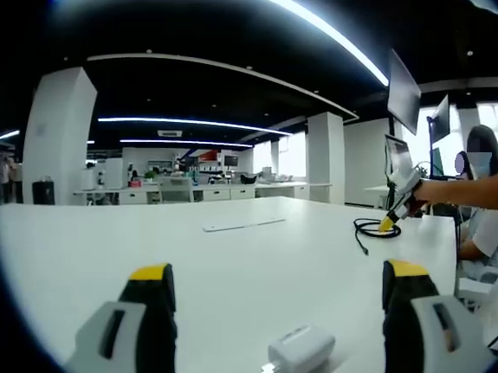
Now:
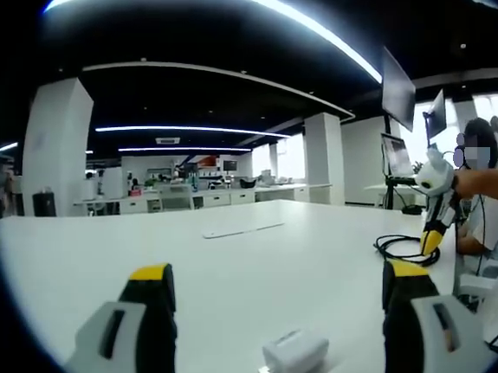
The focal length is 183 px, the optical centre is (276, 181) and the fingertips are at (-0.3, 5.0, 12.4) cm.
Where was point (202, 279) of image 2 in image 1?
[202, 273]
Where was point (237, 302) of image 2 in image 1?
[238, 298]
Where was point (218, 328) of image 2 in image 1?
[219, 325]
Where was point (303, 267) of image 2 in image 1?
[305, 264]
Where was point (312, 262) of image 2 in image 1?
[313, 259]
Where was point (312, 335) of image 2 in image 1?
[319, 332]
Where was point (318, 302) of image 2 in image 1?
[321, 300]
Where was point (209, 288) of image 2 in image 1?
[209, 283]
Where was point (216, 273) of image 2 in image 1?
[216, 267]
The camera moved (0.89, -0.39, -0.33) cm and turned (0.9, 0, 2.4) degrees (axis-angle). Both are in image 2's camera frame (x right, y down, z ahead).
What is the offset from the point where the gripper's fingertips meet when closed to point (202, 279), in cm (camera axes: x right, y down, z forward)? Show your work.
In image 1: (202, 273)
Lens distortion: too large to triangulate
Depth ≈ 27.1 cm
Right of the camera ≈ -13.1 cm
Down from the camera ≈ 17.3 cm
From the fingertips = (right, down, depth) - fingertips = (-13.1, 17.3, 27.1) - (-0.3, 5.0, 12.4) = (-12.8, 12.3, 14.7) cm
Between the fingers? no
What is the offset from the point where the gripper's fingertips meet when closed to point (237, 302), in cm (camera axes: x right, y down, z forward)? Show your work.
In image 1: (238, 298)
Lens distortion: too large to triangulate
Depth ≈ 21.2 cm
Right of the camera ≈ -5.4 cm
Down from the camera ≈ 17.1 cm
From the fingertips = (right, down, depth) - fingertips = (-5.4, 17.1, 21.2) - (-0.3, 5.0, 12.4) = (-5.1, 12.1, 8.8) cm
Between the fingers? no
